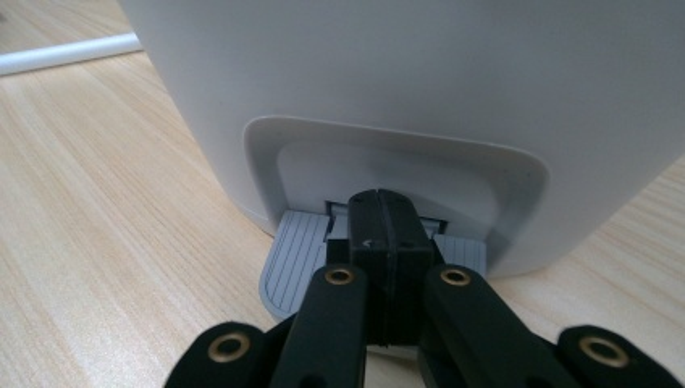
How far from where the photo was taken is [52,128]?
0.635 feet

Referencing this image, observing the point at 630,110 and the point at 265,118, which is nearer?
the point at 630,110

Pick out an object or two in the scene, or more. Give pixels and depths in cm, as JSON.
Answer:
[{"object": "grey pedal", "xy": [294, 262], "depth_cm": 9.3}]

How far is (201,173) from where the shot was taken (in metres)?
0.170

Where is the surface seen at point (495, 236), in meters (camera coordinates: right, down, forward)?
(0.048, 0.013, 0.109)

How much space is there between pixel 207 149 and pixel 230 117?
29 mm

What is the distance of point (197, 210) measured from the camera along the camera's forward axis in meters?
0.156

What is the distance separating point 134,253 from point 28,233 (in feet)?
0.170

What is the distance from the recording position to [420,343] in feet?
0.254

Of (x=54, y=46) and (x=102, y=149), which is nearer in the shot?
(x=102, y=149)

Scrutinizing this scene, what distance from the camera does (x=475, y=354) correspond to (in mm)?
51

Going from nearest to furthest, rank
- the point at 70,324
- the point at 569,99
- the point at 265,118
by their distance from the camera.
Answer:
the point at 569,99
the point at 265,118
the point at 70,324

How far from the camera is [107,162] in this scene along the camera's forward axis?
176 mm

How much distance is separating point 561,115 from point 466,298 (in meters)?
0.038

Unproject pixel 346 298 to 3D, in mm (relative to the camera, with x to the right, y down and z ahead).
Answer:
(1, 19, 63)

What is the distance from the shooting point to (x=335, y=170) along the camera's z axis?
103mm

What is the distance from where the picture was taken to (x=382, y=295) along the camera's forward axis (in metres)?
0.076

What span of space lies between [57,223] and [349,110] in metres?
0.154
